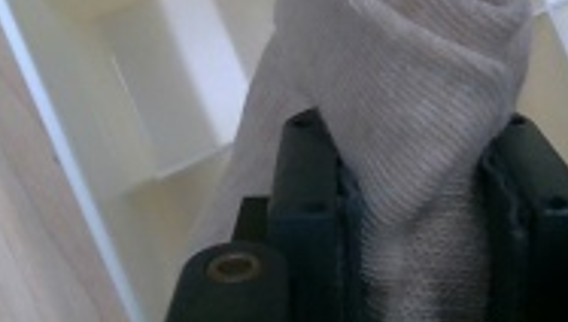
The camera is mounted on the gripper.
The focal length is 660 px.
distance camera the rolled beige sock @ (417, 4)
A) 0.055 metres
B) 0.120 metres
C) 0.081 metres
C
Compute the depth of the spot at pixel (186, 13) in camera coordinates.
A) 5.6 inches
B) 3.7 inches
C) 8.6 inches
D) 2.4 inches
C
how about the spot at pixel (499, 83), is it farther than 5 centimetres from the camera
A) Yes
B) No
A
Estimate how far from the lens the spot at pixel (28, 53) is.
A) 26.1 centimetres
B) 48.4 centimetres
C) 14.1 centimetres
C
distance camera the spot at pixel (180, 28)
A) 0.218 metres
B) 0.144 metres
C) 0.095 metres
A
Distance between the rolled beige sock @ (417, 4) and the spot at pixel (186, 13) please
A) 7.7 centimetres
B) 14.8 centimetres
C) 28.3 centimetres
B
